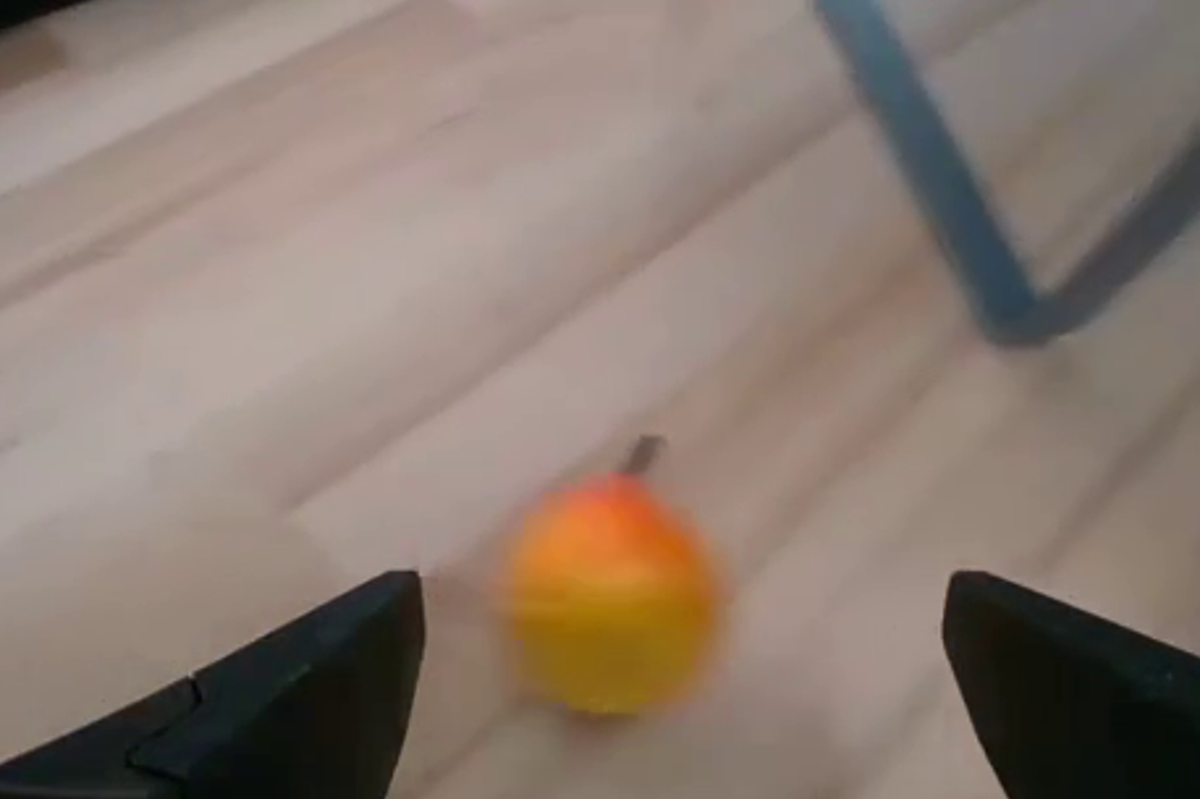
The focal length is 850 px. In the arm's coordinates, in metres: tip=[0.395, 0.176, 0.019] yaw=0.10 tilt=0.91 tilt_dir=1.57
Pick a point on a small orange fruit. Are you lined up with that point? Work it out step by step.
Small orange fruit: pixel (611, 569)
Spot straight below the gripper: (680, 641)
Offset right in the picture ≈ -0.009 m
Offset up in the picture ≈ 0.008 m
Picture right, in the arm's axes = (cos(yaw), sin(yaw)) = (cos(0.10), sin(0.10)) = (0.995, 0.100)
Picture up, in the arm's axes = (-sin(yaw), cos(yaw)) = (-0.100, 0.995)
Move = offset right × picture right + offset up × picture up = -0.009 × (0.995, 0.100) + 0.008 × (-0.100, 0.995) = (-0.010, 0.007) m
Goal = tip + move = (0.395, 0.176) + (-0.010, 0.007) = (0.385, 0.183) m
Distance to move = √((-0.010)² + 0.007²) = 0.012 m
Lined up (within 0.02 m)? 0.012 < 0.02, so yes
